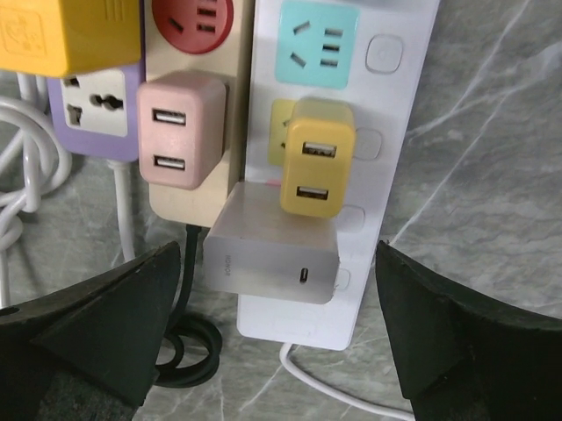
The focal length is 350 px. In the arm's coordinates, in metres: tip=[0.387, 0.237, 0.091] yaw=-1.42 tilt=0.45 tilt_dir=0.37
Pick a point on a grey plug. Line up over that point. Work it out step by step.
Grey plug: pixel (263, 241)
Spot straight below the gripper: (275, 251)
Gap right in the picture ≈ -0.002 m
Gap up in the picture ≈ 0.010 m
Picture right, in the arm's axes = (cos(yaw), sin(yaw)) = (cos(-1.42), sin(-1.42)) = (0.150, -0.989)
Picture up, in the arm's axes = (-sin(yaw), cos(yaw)) = (0.989, 0.150)
Move = gap right · picture right + gap up · picture up = -0.002 · (0.150, -0.989) + 0.010 · (0.989, 0.150) = (0.010, 0.003) m
Target = tip + move = (0.387, 0.237) + (0.010, 0.003) = (0.397, 0.240) m
Distance to move = √(0.010² + 0.003²) = 0.010 m
Already lined up (within 0.02 m)? 0.010 < 0.02, so yes
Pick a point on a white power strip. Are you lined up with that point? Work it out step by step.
White power strip: pixel (391, 114)
Spot straight below the gripper: (275, 251)
Gap right in the picture ≈ 0.050 m
Gap up in the picture ≈ 0.051 m
Picture right, in the arm's axes = (cos(yaw), sin(yaw)) = (cos(-1.42), sin(-1.42)) = (0.150, -0.989)
Picture up, in the arm's axes = (-sin(yaw), cos(yaw)) = (0.989, 0.150)
Move = gap right · picture right + gap up · picture up = 0.050 · (0.150, -0.989) + 0.051 · (0.989, 0.150) = (0.058, -0.042) m
Target = tip + move = (0.387, 0.237) + (0.058, -0.042) = (0.445, 0.195) m
Distance to move = √(0.058² + (-0.042)²) = 0.072 m
Lined up (within 0.02 m)? 0.072 ≥ 0.02, so no
